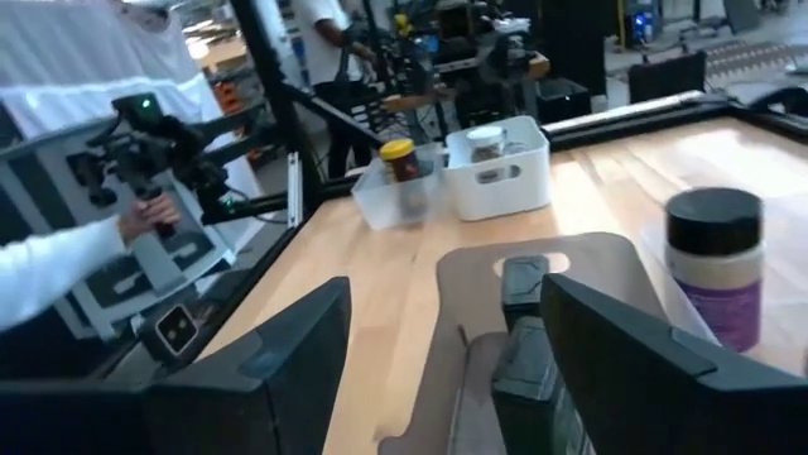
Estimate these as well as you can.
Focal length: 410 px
(1) Left or right: which way must the jaws travel to line up with the jar at pixel [713, 215]?
Solution: right
(2) What's the approach-axis offset to the jar at pixel [713, 215] from the fingertips?
Solution: approximately 11.2 cm
